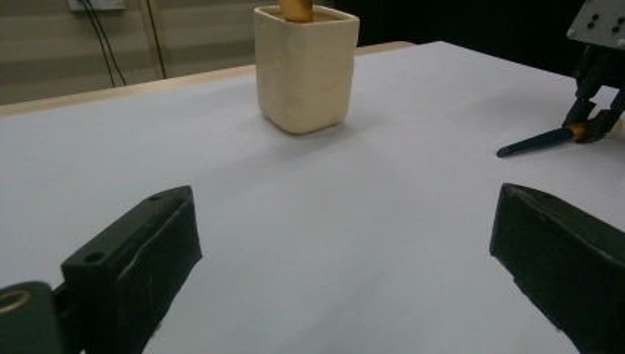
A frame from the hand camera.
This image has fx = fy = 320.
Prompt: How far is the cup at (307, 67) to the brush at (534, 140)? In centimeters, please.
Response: Between the cup at (307, 67) and the brush at (534, 140), the distance is 24.6 centimeters.

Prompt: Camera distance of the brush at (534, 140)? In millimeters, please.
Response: The distance from the camera to the brush at (534, 140) is 329 millimeters.

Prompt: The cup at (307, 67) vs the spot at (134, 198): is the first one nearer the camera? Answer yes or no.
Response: No

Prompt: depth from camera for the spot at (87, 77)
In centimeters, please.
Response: Seen from the camera, the spot at (87, 77) lies at a depth of 120.5 centimeters.

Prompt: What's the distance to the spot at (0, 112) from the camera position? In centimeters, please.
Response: In this image, the depth of the spot at (0, 112) is roughly 36.8 centimeters.

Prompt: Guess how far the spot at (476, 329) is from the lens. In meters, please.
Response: In camera coordinates, the spot at (476, 329) has a depth of 0.174 meters.

